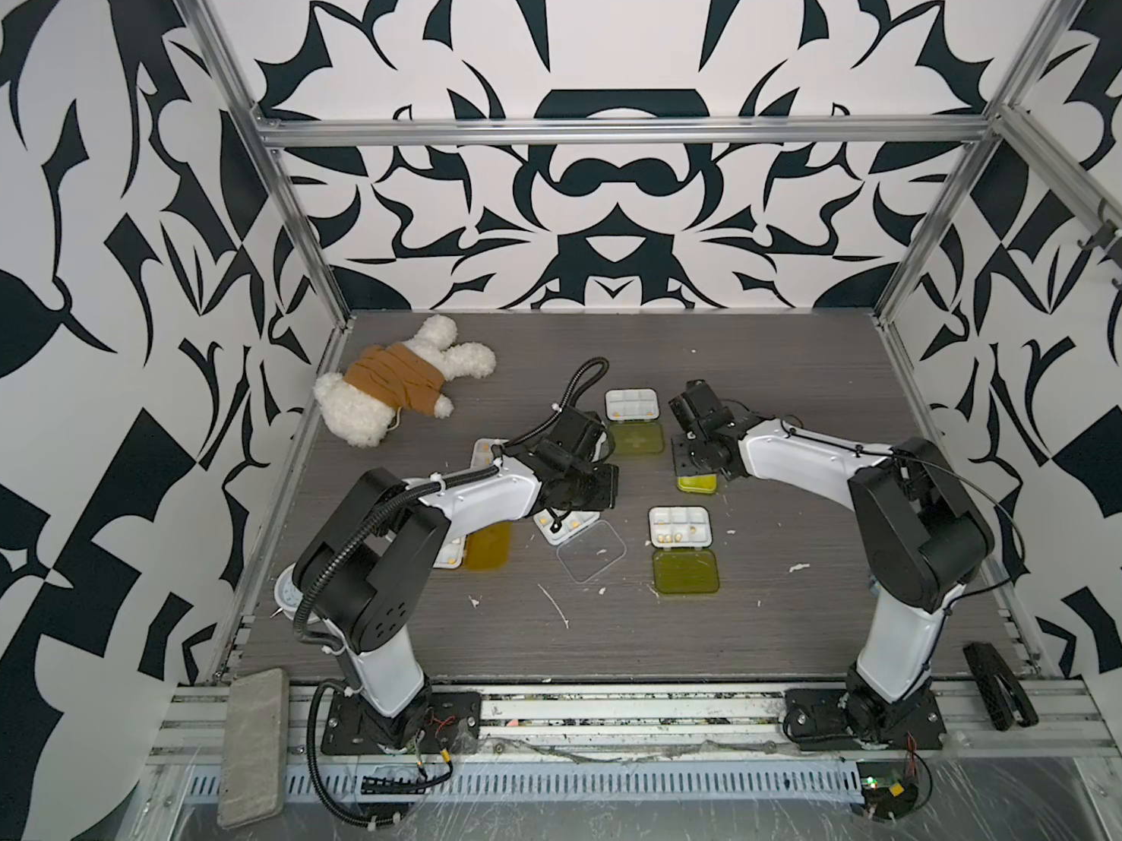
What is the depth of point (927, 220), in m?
1.102
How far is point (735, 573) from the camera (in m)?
0.890
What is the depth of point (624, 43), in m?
0.861
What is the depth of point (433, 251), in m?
1.140
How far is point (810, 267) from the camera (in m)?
1.197
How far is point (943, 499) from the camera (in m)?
0.517
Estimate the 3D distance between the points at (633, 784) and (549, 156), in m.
0.945
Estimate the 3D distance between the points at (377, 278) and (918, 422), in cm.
111.6
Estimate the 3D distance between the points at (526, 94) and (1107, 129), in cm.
80.3
